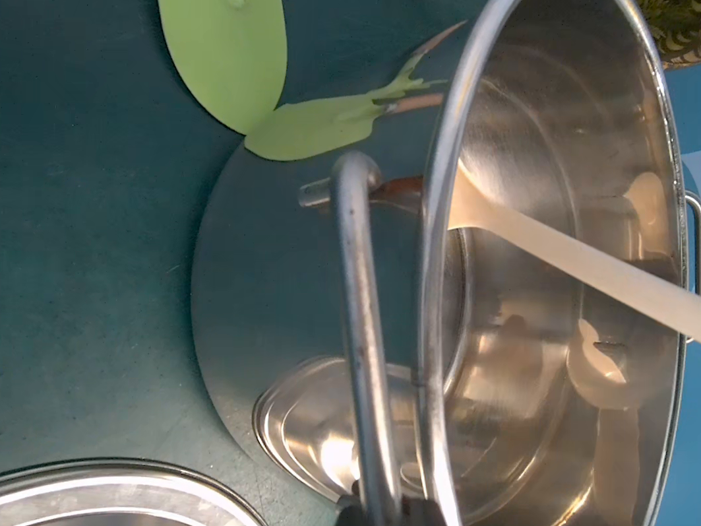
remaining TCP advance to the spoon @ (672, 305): 9.3 cm
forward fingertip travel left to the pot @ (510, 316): 19.5 cm
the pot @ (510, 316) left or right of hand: right
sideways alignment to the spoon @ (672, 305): right 11.7 cm
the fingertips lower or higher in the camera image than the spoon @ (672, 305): lower
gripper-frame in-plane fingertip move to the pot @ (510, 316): right 8.1 cm; down 10.0 cm
